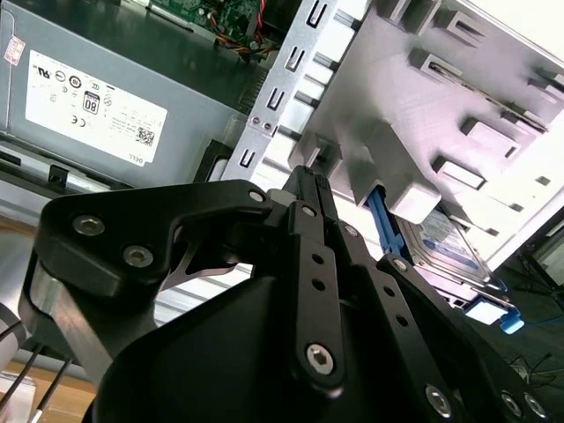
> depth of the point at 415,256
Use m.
Close to 0.264m.
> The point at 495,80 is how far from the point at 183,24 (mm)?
roughly 293mm
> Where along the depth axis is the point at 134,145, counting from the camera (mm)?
I'd estimate 213mm.
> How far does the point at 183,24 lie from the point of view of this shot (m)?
It's roughly 0.307m from the lens.
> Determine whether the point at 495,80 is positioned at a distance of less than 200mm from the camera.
No
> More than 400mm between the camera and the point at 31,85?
No
